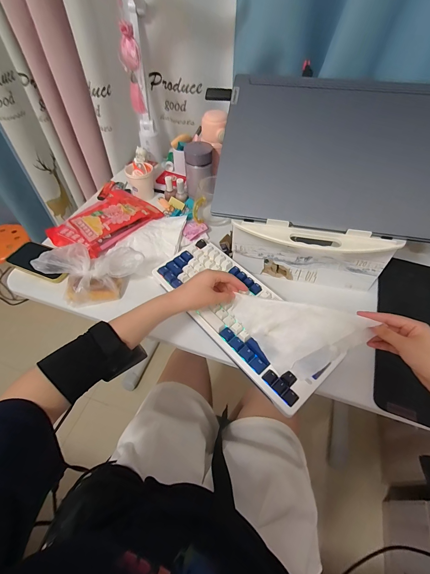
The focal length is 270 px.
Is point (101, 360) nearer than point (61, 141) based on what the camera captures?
Yes

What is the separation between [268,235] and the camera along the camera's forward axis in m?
0.434

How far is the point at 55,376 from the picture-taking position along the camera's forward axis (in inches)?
13.13

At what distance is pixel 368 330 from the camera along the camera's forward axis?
40.9cm

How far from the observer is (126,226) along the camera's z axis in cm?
63.6

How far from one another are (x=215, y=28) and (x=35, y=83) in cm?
50.4

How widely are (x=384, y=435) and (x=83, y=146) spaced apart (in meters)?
1.470

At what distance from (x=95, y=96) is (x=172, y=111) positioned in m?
0.198

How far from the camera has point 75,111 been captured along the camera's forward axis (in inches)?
29.72

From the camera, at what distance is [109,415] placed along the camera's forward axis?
1.134 m

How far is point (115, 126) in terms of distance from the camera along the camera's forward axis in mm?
758

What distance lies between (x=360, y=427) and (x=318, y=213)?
1.053m

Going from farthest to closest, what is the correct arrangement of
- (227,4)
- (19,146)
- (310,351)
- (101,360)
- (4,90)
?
1. (19,146)
2. (4,90)
3. (227,4)
4. (310,351)
5. (101,360)

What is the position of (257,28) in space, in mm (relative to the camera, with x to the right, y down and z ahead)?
(89, -542, 564)

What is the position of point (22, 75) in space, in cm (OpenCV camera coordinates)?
(-50.8, -55.8, 71.2)

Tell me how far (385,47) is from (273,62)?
221mm

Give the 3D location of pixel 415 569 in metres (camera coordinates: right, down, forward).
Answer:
(0.513, 0.721, 0.689)

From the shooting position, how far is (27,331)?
1.444 meters

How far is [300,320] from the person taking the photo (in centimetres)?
43.1

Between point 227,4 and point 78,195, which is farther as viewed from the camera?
point 78,195

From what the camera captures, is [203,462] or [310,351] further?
[203,462]

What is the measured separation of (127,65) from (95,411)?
118.3 centimetres

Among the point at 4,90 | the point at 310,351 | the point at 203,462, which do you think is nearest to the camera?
the point at 310,351
